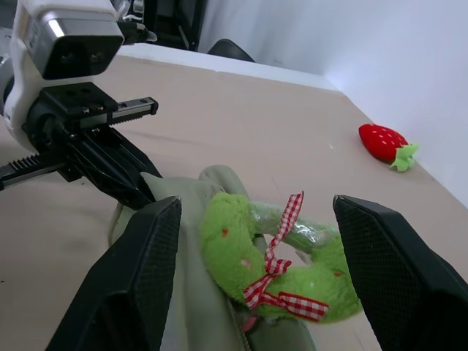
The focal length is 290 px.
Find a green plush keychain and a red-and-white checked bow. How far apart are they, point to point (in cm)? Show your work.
Green plush keychain: at (317, 292), depth ≈ 13.1 cm
Red-and-white checked bow: at (304, 307), depth ≈ 13.0 cm
Difference in the image plane ≈ 0.9 cm
Depth difference = 13.1 - 13.0 = 0.1 cm
Distance = √(difference in the image plane² + depth difference²) = √(0.9² + 0.1²) = 0.9 cm
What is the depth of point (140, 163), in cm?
18.8
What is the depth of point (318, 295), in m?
0.130
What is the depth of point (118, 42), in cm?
17.4
